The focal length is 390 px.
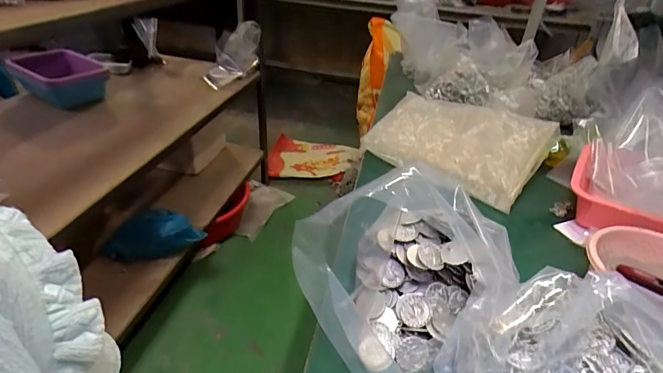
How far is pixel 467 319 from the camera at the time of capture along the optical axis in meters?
0.423

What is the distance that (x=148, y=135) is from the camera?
43.28 inches

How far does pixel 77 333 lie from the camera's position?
0.242m

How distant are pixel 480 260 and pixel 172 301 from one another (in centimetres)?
114.0

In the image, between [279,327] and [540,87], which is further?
[279,327]

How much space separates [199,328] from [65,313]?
3.680 feet

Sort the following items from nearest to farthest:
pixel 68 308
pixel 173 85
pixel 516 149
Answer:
pixel 68 308 < pixel 516 149 < pixel 173 85

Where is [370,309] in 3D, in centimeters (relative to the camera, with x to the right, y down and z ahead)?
(4.8, 15.0, 47.9)

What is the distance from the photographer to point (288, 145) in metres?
2.134

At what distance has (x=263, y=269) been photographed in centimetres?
147.2

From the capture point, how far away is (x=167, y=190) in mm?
1638

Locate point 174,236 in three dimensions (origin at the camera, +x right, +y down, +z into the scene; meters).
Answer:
(-0.468, 0.150, 1.172)

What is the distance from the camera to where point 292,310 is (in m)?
1.238

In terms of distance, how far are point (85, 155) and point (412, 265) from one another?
0.908 m

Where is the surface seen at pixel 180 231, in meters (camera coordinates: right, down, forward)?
(-0.450, 0.135, 1.171)

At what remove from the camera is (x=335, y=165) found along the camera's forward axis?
75.37 inches

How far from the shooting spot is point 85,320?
246mm

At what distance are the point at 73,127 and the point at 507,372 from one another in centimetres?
114.1

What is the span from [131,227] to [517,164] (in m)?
1.062

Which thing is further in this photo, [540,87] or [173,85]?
[173,85]

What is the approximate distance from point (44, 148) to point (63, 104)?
0.583ft

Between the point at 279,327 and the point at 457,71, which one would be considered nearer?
the point at 457,71

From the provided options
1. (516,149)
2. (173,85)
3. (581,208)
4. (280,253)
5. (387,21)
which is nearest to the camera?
(581,208)
